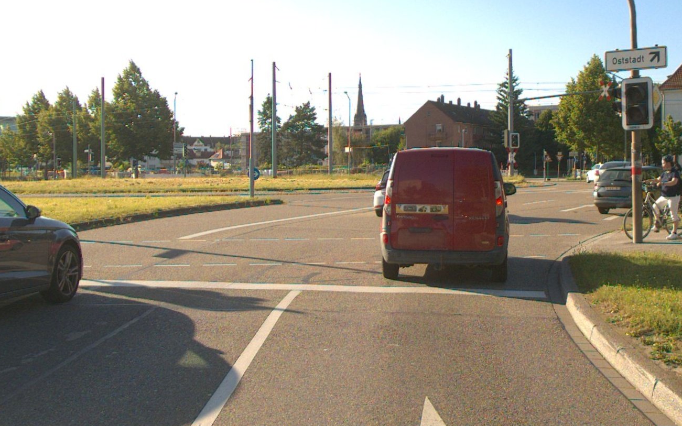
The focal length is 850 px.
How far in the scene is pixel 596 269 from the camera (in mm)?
10977

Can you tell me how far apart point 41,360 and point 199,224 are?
1426 cm

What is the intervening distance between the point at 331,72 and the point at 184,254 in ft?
192

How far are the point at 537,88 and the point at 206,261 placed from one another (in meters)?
46.7

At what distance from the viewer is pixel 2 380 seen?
6179 mm

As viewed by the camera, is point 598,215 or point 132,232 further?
point 598,215

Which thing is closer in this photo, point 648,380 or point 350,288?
point 648,380

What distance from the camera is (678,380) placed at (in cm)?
564

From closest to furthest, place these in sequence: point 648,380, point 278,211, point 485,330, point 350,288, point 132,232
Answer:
point 648,380 → point 485,330 → point 350,288 → point 132,232 → point 278,211

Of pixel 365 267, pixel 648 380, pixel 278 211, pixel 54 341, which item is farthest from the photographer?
pixel 278 211

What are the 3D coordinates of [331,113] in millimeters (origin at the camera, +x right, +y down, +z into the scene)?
(-796, -7986, 71598)

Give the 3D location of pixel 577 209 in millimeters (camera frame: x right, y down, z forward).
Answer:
(7583, -90, 26793)

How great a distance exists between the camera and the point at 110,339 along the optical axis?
7628 millimetres

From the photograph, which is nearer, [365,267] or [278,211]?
[365,267]

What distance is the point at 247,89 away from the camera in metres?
31.9

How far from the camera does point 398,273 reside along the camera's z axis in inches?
471

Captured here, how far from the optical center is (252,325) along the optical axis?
8198 millimetres

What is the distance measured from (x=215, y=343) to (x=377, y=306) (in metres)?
2.33

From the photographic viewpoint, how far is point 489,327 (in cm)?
813

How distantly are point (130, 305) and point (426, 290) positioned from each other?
352 centimetres

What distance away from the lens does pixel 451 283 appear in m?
11.2

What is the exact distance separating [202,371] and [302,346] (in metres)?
1.15

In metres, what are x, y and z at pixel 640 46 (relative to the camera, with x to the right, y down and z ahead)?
(5.98, -3.17, 16.49)
